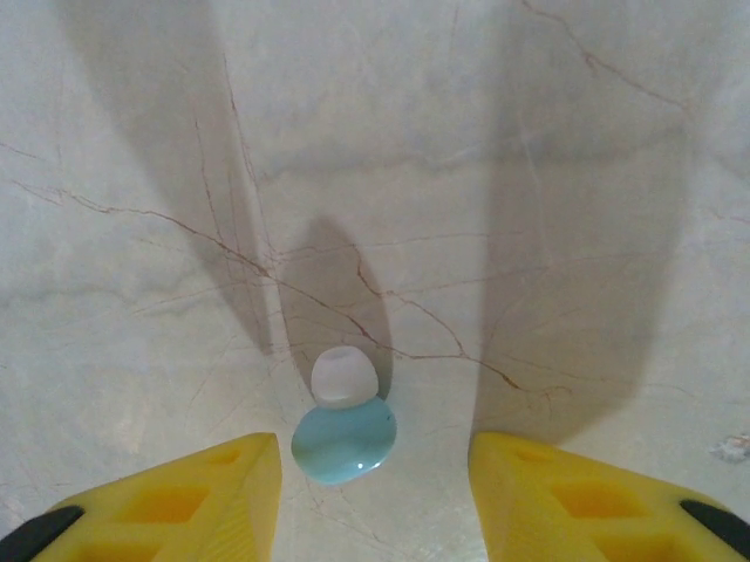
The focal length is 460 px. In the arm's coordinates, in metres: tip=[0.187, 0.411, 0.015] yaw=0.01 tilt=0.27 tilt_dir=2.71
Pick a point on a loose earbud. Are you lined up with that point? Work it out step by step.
Loose earbud: pixel (343, 422)
Spot straight below the gripper: (376, 456)
Gap right in the picture: about -0.005 m
Gap up in the picture: about 0.010 m
Picture right, in the arm's axes = (cos(yaw), sin(yaw)) = (cos(0.01), sin(0.01)) = (1.000, 0.010)
Picture up, in the arm's axes = (-sin(yaw), cos(yaw)) = (-0.010, 1.000)
Move = gap right * picture right + gap up * picture up = -0.005 * (1.000, 0.010) + 0.010 * (-0.010, 1.000) = (-0.005, 0.010) m
New position = tip + move = (0.187, 0.411) + (-0.005, 0.010) = (0.182, 0.421) m
Length of the move = sqrt((-0.005)^2 + 0.010^2) = 0.011 m
Lined up (within 0.02 m)? 0.011 < 0.02, so yes
